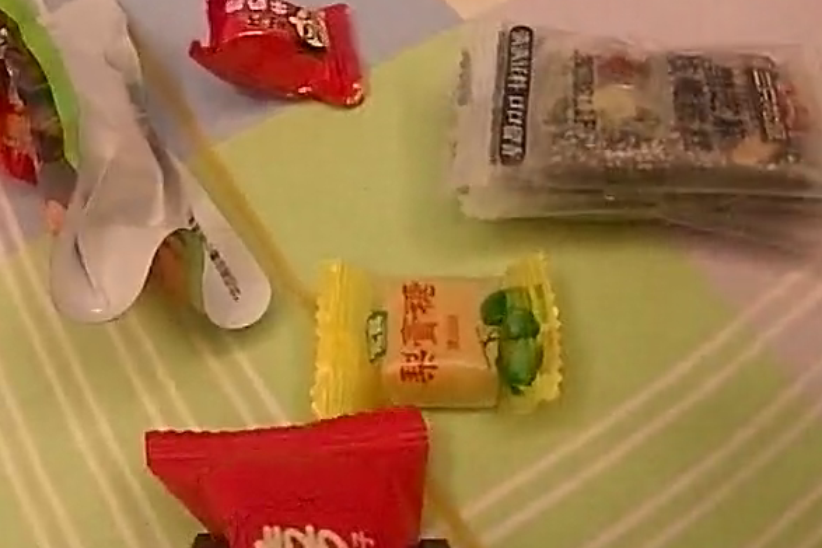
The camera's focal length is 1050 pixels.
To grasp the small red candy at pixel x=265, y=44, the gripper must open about 0.8 in.
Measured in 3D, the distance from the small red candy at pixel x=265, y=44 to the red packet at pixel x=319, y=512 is 4.6 in.
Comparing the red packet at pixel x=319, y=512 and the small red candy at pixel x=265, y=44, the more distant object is the small red candy.
